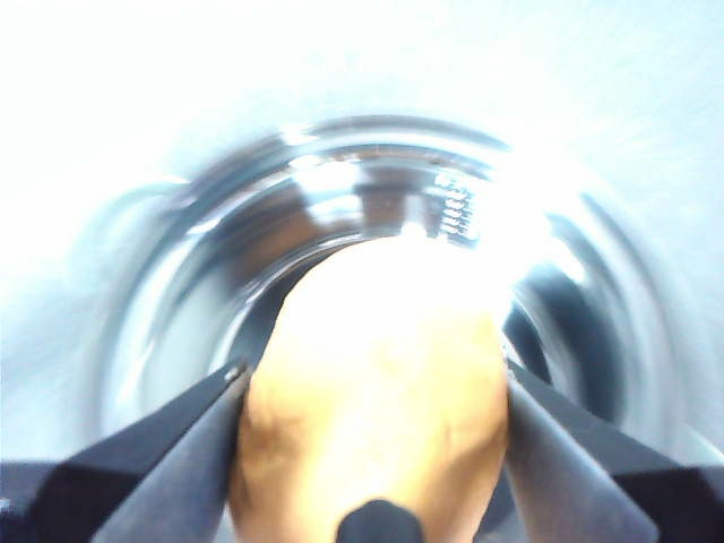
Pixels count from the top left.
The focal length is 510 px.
Looking at the surface at (540, 93) and the potato at (375, 396), what sits nearer the lens is the potato at (375, 396).
Relative to the camera, the surface at (328, 389) sits at a depth of 91 mm.
Of the surface at (604, 109) and the surface at (602, 460), the camera is farther from the surface at (604, 109).
Comparing the surface at (576, 397) and the surface at (293, 476), the more distant object is the surface at (576, 397).
From where the picture was taken, the surface at (183, 239) is about 244 mm away.
Taking depth into account, the potato at (375, 396) and the surface at (183, 239) are 183 mm apart.
